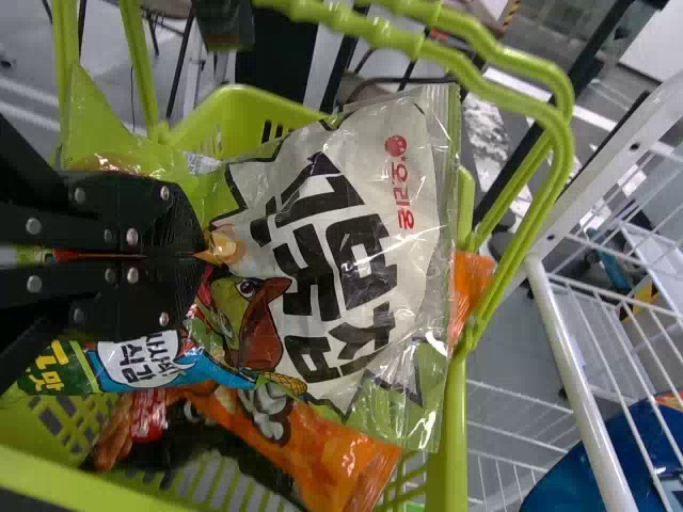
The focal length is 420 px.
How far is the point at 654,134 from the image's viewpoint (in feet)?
0.825

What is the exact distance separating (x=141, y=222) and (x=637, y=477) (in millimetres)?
357

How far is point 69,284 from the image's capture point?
10.6 centimetres

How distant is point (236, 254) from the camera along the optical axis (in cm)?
18.4

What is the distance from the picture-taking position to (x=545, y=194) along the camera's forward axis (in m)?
0.193

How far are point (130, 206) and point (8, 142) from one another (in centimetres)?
3.8

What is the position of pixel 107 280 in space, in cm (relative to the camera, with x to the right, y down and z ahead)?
(-6.9, 0.8, 12.0)

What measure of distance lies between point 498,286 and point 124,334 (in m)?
0.168

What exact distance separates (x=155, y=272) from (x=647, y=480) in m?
0.345

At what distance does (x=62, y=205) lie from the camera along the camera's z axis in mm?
110

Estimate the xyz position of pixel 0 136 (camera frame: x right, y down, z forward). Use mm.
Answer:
(-77, -26, 92)

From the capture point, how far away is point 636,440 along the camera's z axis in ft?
0.955

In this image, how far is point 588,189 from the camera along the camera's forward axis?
279 millimetres

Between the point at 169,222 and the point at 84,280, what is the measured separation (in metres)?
0.046

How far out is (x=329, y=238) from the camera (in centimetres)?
17.2

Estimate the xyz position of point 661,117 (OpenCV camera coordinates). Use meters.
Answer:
(0.181, -0.079, 0.240)

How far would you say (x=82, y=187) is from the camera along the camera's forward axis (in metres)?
0.111
